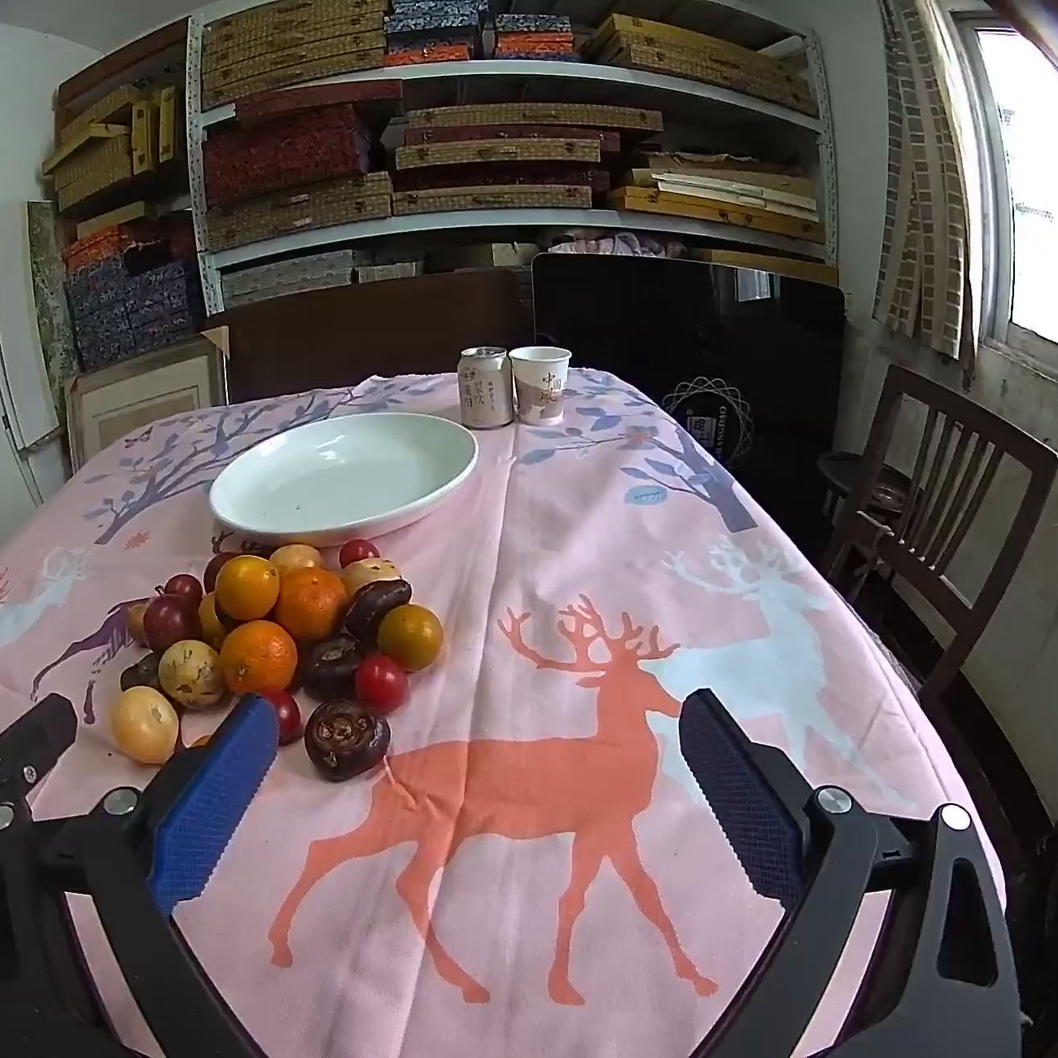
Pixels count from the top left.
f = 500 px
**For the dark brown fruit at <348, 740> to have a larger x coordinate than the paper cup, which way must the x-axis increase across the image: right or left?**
left

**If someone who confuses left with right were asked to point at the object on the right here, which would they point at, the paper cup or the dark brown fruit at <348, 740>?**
the dark brown fruit

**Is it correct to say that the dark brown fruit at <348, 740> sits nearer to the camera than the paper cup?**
yes

